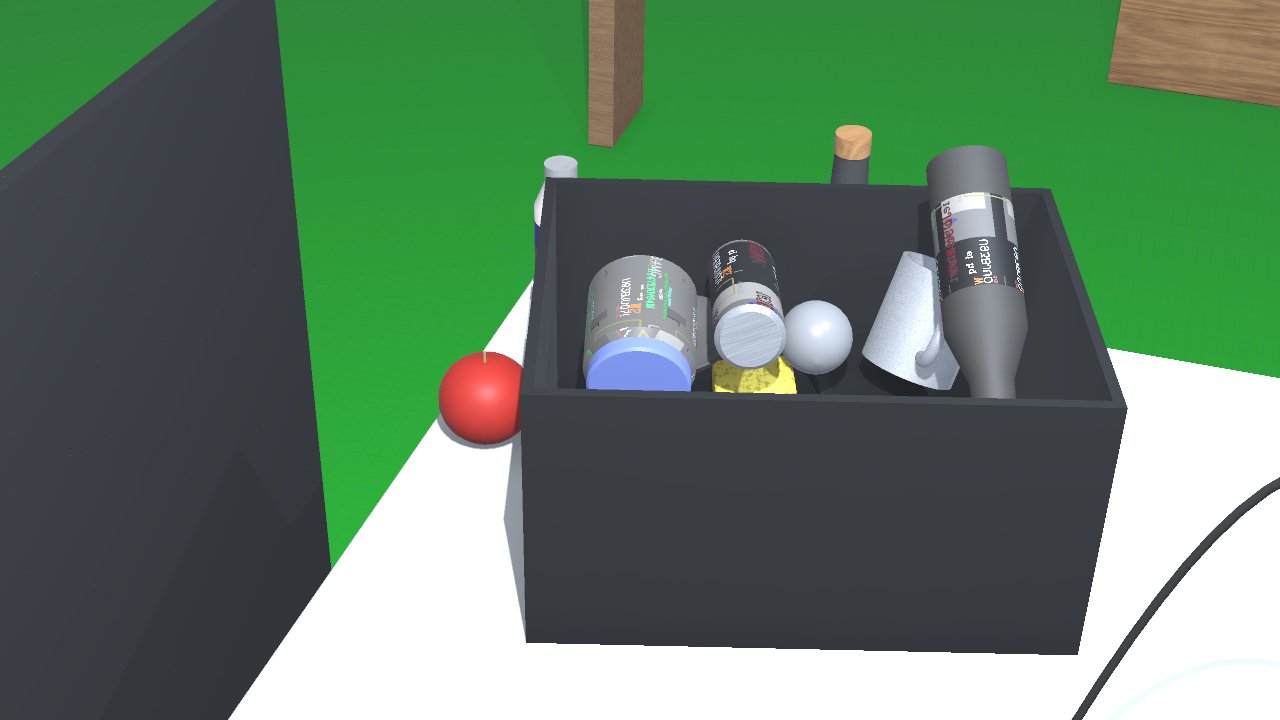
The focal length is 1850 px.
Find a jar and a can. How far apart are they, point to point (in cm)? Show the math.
Jar: at (641, 326), depth ≈ 132.8 cm
Can: at (746, 305), depth ≈ 134.6 cm
Offset across the image ≈ 7.8 cm
Depth offset = 134.6 - 132.8 = 1.8 cm
Straight-line distance = √(offset across the image² + depth offset²) = √(7.8² + 1.8²) = 8.0 cm
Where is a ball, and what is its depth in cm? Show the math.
Location: (817, 337)
Edges: (815, 373), (820, 301)
Size in the image = √((820 - 815)² + (373 - 301)²) = 72 px
Physical size ≈ 5.5 cm
Depth = focal length · physical size / size in the image = 1850 · 5.5 / 72 = 141.3 cm
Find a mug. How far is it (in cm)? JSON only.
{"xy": [912, 327], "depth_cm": 140.0}
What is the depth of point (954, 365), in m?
1.42
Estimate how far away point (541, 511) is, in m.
1.27
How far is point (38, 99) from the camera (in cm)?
410.9
